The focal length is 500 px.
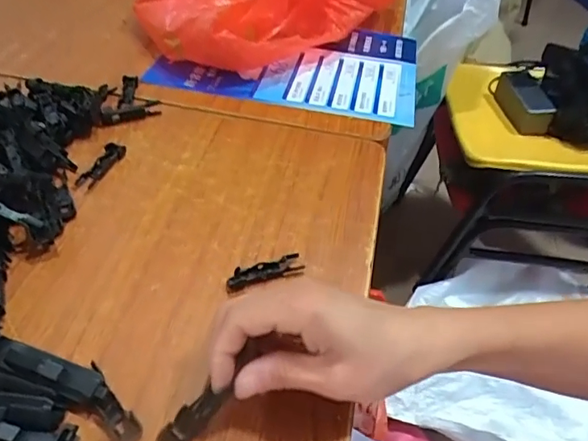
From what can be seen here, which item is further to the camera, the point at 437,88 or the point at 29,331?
the point at 437,88

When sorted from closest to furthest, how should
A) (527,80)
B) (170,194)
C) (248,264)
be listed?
(248,264), (170,194), (527,80)

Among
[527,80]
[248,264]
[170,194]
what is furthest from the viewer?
[527,80]

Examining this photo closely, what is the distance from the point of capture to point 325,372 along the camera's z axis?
251 millimetres

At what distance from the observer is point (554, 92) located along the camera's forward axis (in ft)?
3.030

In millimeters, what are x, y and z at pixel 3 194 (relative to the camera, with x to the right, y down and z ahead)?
(-202, -18, 350)

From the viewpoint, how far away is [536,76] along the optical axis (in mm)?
1040

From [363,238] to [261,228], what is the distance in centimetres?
7.9

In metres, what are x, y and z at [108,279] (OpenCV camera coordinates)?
(-0.126, 0.040, 0.342)

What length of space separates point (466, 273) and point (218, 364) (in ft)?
2.451

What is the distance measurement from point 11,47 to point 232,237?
39.9 cm

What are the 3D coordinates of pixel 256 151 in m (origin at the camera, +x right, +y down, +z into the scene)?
(-0.034, -0.062, 0.453)

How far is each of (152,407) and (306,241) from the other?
0.518 ft

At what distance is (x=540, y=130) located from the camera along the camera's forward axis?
0.887 m

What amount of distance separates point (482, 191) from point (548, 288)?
0.280 meters

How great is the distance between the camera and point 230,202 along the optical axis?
406 mm

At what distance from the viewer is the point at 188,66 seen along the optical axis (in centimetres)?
55.0

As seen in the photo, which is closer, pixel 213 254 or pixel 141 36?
pixel 213 254

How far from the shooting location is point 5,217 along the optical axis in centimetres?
34.5

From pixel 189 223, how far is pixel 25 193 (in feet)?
0.388

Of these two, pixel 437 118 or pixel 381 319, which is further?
pixel 437 118

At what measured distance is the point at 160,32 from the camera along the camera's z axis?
0.554 metres

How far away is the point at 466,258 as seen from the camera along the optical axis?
0.908 m
